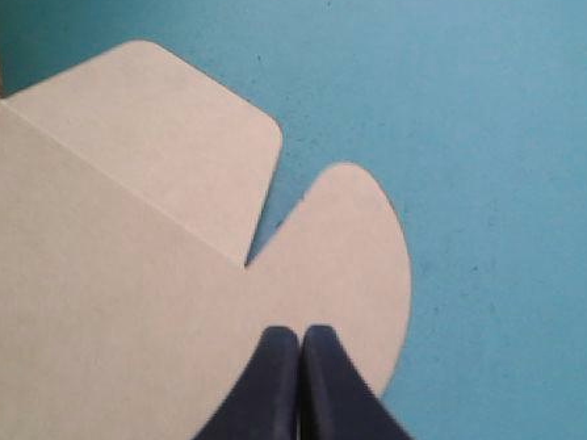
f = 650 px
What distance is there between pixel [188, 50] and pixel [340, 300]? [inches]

8.5

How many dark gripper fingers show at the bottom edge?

Two.

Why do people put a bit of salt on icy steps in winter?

Salt lowers the freezing point of water, so the ice melts and the steps get less slippery.

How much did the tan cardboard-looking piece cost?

I can't tell its cost from a photo.

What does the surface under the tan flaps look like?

It's a plain blue surface with small dark specks scattered on it.

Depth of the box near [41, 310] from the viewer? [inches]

13.8

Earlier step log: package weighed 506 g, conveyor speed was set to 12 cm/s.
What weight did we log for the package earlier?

The package was logged at 506 g.

